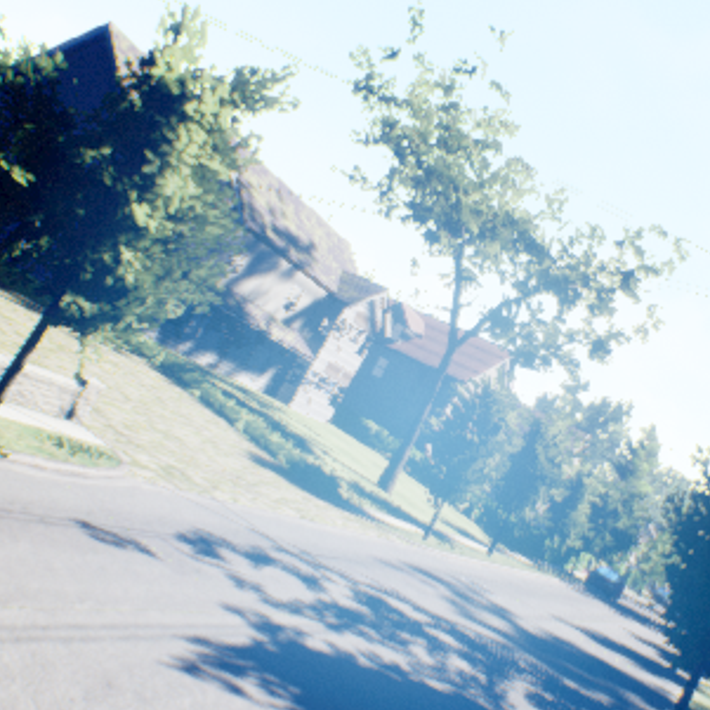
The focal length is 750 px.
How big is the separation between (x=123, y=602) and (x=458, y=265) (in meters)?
30.4

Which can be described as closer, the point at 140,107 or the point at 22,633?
the point at 22,633

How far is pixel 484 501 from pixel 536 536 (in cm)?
419

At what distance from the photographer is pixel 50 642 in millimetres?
7033

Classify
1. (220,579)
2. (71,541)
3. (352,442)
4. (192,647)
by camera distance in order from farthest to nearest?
(352,442), (220,579), (71,541), (192,647)

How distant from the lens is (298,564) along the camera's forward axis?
46.5 feet

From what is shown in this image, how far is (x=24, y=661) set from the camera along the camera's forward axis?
6533mm

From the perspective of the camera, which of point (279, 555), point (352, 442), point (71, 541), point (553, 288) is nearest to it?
point (71, 541)

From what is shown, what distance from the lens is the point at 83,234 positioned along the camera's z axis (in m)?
12.7

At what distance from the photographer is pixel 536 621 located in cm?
2137

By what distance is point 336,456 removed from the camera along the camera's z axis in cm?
3573

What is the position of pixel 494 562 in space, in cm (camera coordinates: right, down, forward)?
(598, 864, 3093)

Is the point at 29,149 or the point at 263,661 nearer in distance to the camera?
the point at 263,661

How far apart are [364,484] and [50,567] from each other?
24.9 metres

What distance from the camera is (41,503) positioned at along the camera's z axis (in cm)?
1085

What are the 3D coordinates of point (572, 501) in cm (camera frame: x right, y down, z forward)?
(1149, 761, 3795)

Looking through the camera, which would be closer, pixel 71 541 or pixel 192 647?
pixel 192 647

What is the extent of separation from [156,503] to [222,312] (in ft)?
86.9

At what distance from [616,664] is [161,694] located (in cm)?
1793

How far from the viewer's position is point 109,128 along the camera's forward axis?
11.8m

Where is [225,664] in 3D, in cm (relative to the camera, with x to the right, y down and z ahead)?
(-125, 321, 825)

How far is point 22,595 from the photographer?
7746mm

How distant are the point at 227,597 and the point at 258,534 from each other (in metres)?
4.64
